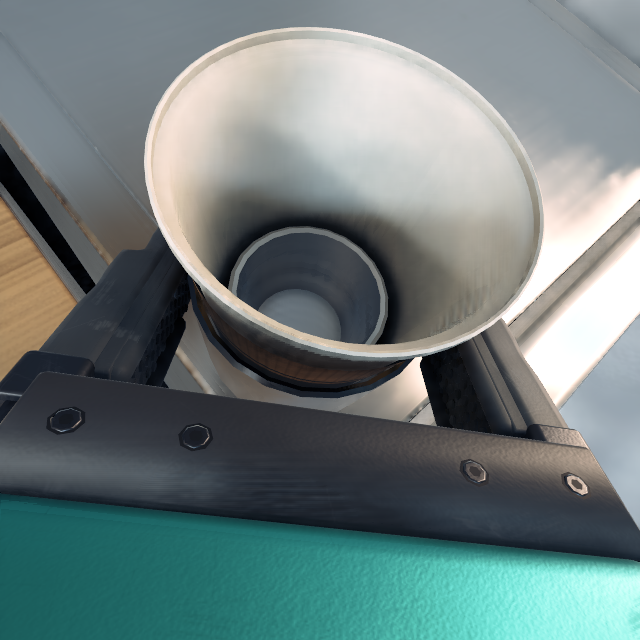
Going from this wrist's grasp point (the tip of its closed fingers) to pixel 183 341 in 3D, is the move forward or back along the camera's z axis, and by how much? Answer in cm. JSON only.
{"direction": "forward", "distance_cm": 8.5}

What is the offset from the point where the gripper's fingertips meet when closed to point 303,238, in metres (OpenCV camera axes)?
(-0.005, -0.016, 0.014)

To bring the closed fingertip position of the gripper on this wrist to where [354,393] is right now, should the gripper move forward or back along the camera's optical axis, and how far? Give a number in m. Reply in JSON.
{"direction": "back", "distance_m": 0.028}

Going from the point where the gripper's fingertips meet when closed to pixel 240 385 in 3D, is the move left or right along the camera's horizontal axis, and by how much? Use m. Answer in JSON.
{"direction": "left", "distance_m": 0.025}

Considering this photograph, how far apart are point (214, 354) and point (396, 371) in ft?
0.192

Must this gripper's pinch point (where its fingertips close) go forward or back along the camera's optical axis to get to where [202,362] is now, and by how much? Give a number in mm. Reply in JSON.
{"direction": "forward", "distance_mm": 82}

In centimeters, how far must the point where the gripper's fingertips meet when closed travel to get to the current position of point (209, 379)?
11.1

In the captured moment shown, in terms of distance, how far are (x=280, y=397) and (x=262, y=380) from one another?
0.040 ft

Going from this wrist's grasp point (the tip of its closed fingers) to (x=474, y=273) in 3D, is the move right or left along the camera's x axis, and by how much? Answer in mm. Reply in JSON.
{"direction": "right", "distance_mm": 44}

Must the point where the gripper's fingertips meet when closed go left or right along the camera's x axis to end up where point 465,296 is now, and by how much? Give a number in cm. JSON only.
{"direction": "right", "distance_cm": 4.0}

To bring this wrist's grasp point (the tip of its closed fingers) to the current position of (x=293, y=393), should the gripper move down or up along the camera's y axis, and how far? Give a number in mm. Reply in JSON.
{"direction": "down", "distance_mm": 38}

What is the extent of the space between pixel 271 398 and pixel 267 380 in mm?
17

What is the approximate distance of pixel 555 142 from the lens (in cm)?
36.5

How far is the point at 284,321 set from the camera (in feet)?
0.607

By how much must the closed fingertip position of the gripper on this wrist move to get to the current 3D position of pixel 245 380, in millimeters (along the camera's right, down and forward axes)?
(-21, 36, -24)

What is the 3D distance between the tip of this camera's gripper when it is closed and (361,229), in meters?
0.028

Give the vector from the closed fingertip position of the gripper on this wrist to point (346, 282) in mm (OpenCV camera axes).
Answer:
(14, 0, 29)

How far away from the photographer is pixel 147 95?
30.2 centimetres

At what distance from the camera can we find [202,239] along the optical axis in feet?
0.400

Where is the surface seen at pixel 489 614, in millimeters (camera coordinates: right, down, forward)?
(20, 34, 48)
